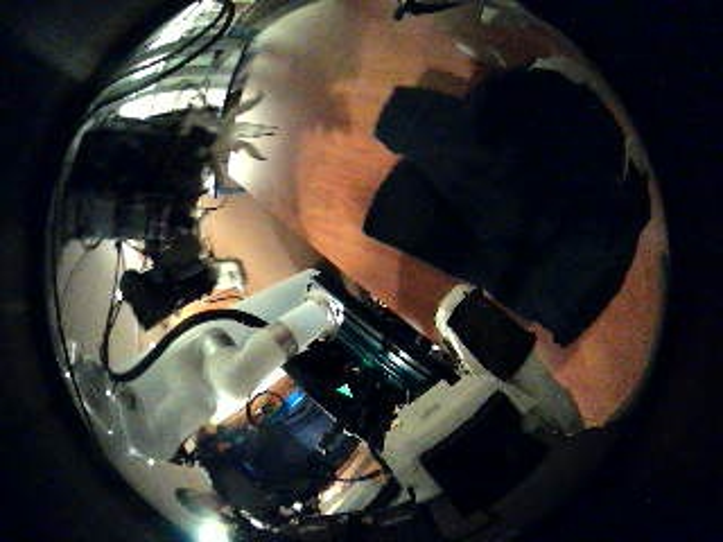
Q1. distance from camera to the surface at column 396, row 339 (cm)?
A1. 36.5

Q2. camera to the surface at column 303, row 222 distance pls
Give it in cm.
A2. 30.9

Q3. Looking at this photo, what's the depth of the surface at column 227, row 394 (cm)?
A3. 21.7

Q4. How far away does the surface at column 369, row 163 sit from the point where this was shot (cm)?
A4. 19.8

